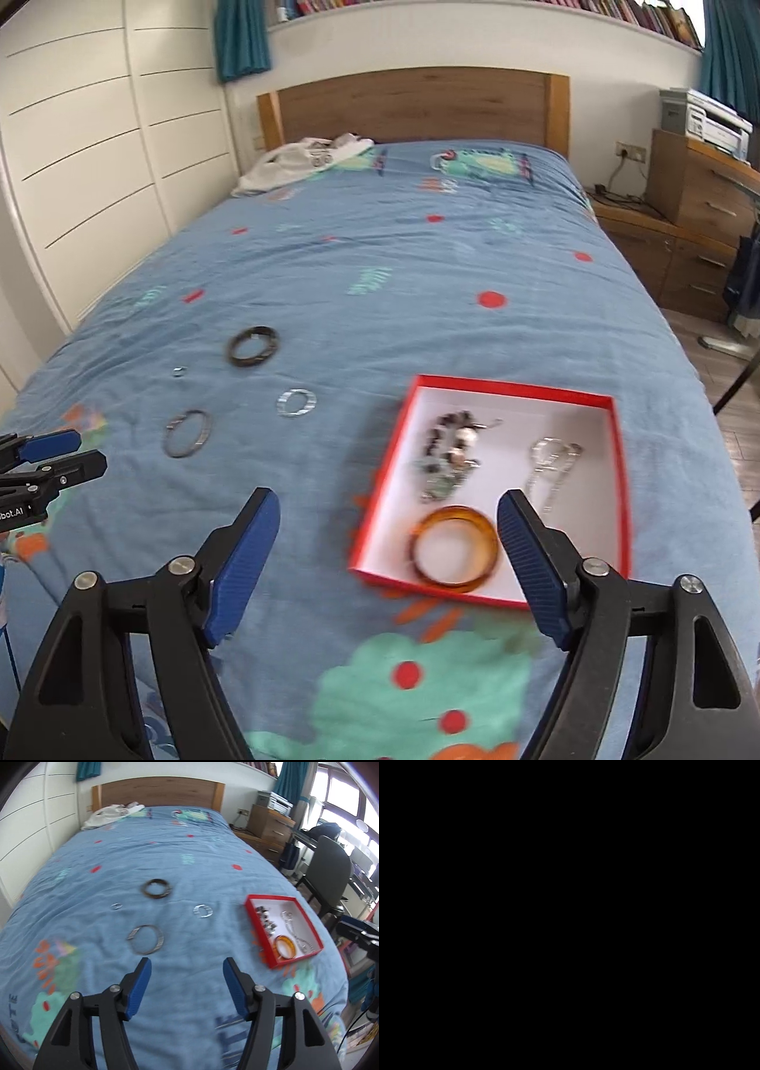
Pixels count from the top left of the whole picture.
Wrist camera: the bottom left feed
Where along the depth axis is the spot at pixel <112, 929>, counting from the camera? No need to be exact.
29 cm
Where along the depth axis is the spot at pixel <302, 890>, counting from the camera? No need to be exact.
158 cm
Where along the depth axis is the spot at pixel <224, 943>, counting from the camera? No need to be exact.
30 cm
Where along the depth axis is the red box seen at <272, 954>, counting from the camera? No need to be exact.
27 cm
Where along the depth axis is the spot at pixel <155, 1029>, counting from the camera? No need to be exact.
18 cm
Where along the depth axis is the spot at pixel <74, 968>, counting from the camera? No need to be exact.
22 cm
